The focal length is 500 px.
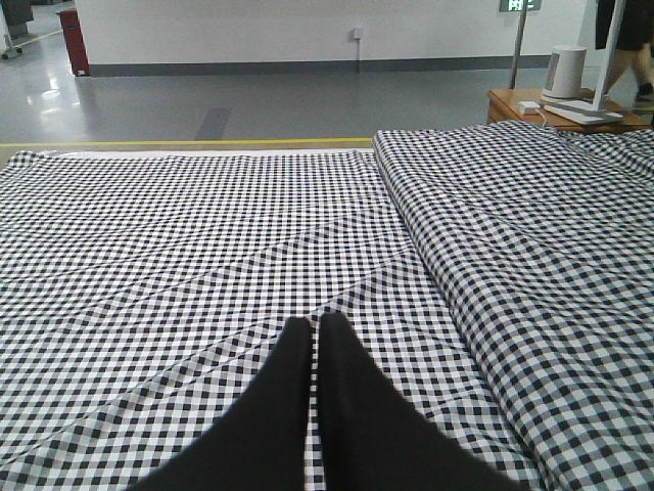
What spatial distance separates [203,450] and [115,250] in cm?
103.7

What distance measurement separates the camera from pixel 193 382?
0.700 m

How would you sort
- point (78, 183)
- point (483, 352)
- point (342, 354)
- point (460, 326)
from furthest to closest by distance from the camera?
point (78, 183) > point (460, 326) > point (483, 352) > point (342, 354)

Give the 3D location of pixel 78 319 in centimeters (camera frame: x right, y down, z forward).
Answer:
(-38.8, 15.7, 83.0)

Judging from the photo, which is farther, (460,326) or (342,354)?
(460,326)

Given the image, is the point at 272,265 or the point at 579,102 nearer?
the point at 272,265

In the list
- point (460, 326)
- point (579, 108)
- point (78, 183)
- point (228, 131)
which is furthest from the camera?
point (228, 131)

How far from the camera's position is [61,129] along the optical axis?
3643 millimetres

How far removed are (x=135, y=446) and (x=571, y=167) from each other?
100.9 centimetres

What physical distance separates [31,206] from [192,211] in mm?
393

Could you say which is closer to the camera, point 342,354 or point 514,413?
point 342,354

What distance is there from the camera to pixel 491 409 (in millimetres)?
648

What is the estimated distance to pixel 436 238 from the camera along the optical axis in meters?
0.917

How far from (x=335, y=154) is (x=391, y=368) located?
87.1 centimetres

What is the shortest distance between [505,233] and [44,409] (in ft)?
2.488

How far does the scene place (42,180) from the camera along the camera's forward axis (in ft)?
4.408

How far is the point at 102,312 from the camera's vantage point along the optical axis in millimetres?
846

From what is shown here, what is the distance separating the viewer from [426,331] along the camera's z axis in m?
0.788

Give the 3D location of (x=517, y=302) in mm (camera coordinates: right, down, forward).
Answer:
(283, 110, 710)

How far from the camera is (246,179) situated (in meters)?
1.341

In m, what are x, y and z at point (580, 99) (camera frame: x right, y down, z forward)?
(0.989, -0.463, 1.893)

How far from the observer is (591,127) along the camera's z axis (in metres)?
1.666

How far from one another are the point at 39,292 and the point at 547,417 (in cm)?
82.6
